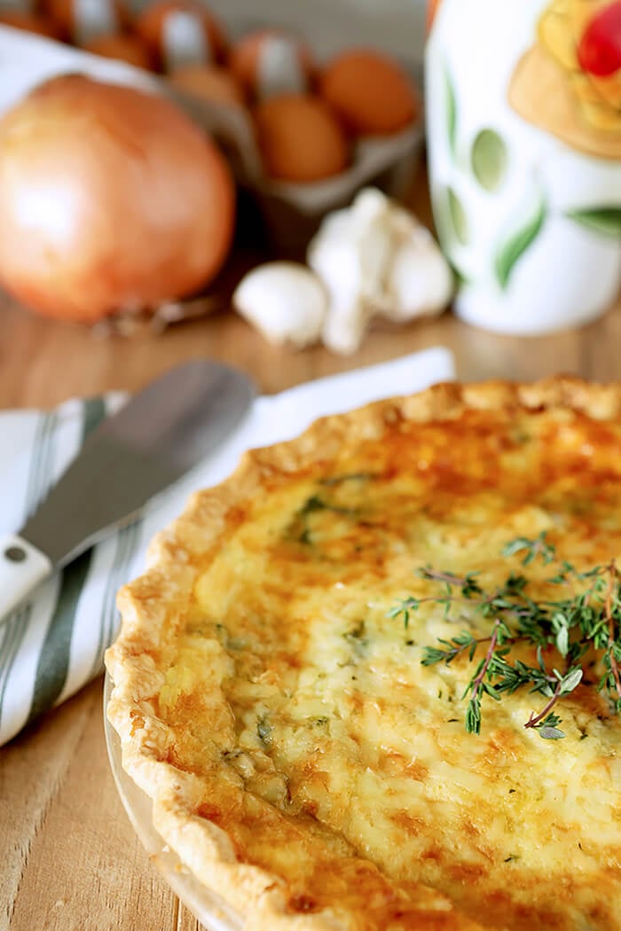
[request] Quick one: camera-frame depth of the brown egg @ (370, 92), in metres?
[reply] About 0.718 m
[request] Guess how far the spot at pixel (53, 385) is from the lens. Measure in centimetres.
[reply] About 65.2 cm
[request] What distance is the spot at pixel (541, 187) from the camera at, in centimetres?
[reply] About 61.4 cm
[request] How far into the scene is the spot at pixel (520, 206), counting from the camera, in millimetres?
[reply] About 623 mm
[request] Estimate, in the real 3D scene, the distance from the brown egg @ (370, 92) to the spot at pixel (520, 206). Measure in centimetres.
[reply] About 13.0 cm
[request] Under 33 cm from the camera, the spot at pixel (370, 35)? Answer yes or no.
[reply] No
